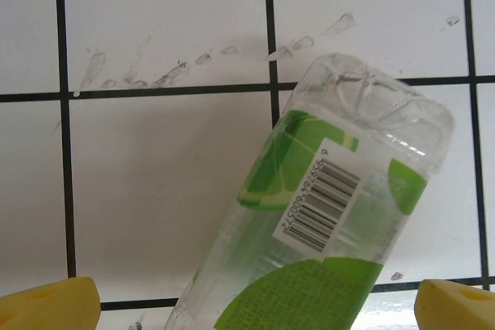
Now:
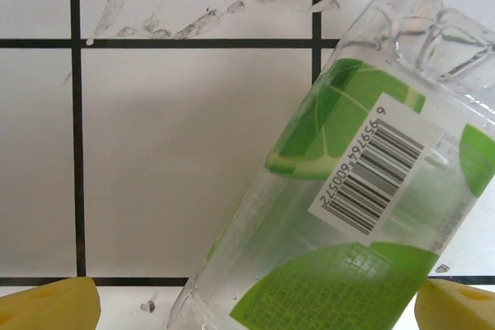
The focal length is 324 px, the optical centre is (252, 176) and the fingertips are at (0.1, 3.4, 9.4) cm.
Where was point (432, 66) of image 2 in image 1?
[362, 115]
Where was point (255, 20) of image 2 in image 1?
[220, 69]
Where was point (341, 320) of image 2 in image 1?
[306, 324]
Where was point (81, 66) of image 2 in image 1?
[69, 115]
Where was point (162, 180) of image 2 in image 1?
[147, 210]
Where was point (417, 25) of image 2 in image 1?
[348, 84]
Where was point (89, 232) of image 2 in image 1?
[79, 255]
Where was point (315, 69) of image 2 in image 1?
[274, 109]
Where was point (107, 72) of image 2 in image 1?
[93, 119]
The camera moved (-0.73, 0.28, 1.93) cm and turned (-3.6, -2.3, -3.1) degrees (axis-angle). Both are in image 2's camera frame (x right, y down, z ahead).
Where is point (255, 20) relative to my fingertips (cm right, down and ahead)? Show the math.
In image 1: (220, 69)
Lens distortion: small
With the camera's turn undone = (220, 69) rotated by (3.6, 2.3, 3.1) degrees = (239, 45)
Disparity in y = 45 - 20 = 25 px
Pixels from centre = 45 - 176 = -131 px
Depth = (focal length * move down - pixels from centre * move ahead) / disparity = (324 * 0.28 - (-131) * 1.93) / 25 = (90.72 - (-252.83)) / 25 = 343.55 / 25 = 13.7 cm
Right of the camera = (x - centre x) * depth / focal length = (255 - 252) * 13.7 / 324 = 0.1 cm
Down from the camera = (y - centre y) * depth / focal length = (20 - 176) * 13.7 / 324 = -6.6 cm
From the fingertips = (right, down, depth) - fingertips = (0.1, -6.6, 13.7) - (0.1, 3.4, 9.4) = (0.0, -10.0, 4.3) cm
Is that point where the fingertips would close? no
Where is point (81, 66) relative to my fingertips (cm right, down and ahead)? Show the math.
In image 1: (69, 115)
Lens distortion: small
With the camera's turn undone = (69, 115) rotated by (3.6, 2.3, 3.1) degrees = (87, 86)
Disparity in y = 86 - 66 = 20 px
Pixels from centre = 86 - 176 = -90 px
Depth = (focal length * move down - pixels from centre * move ahead) / disparity = (324 * 0.28 - (-90) * 1.93) / 20 = (90.72 - (-173.7)) / 20 = 264.42 / 20 = 13.2 cm
Right of the camera = (x - centre x) * depth / focal length = (81 - 252) * 13.2 / 324 = -7.0 cm
Down from the camera = (y - centre y) * depth / focal length = (66 - 176) * 13.2 / 324 = -4.5 cm
From the fingertips = (right, down, depth) - fingertips = (-7.0, -4.5, 13.2) - (0.1, 3.4, 9.4) = (-7.1, -7.9, 3.8) cm
Is that point where the fingertips would close? no
